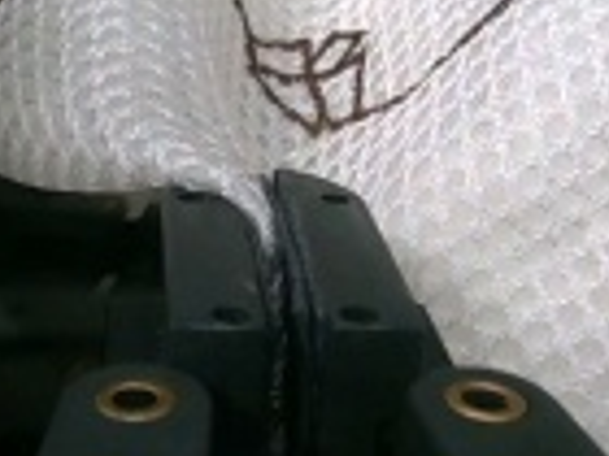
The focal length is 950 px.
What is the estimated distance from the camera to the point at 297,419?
0.084 m

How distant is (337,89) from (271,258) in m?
0.058

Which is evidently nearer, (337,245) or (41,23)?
(337,245)

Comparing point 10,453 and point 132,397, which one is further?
point 10,453

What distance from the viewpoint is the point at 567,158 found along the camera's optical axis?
0.122m

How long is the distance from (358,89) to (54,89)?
0.046m

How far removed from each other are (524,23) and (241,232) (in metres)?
0.060

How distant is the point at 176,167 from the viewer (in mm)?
116

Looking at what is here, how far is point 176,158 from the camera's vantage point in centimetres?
11.8

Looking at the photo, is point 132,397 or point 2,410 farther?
point 2,410

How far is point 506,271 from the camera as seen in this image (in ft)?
0.390

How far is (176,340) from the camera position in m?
0.078

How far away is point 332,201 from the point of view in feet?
0.333

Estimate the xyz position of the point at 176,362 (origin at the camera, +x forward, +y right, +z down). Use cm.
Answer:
(7.8, -1.1, 1.1)

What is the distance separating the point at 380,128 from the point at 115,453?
82 mm

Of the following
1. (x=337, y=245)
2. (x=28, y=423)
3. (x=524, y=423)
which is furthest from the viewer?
(x=28, y=423)

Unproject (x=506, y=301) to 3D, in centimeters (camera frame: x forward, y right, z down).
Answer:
(11.8, 2.4, 0.9)

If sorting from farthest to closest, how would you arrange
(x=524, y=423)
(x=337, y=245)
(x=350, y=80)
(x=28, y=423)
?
(x=350, y=80) > (x=28, y=423) > (x=337, y=245) > (x=524, y=423)

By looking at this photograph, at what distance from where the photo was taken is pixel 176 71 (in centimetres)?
13.5

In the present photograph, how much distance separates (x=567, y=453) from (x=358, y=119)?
80 mm

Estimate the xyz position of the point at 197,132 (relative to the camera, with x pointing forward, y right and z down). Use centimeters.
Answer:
(12.8, -1.5, -1.3)

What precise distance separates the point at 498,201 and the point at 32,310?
0.059 metres

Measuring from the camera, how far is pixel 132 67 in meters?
0.129
